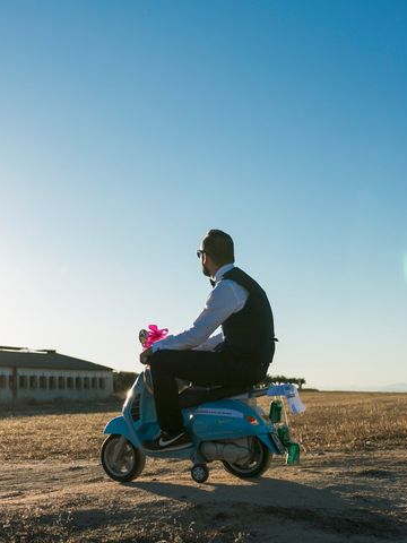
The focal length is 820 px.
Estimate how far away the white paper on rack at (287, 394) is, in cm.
700.4
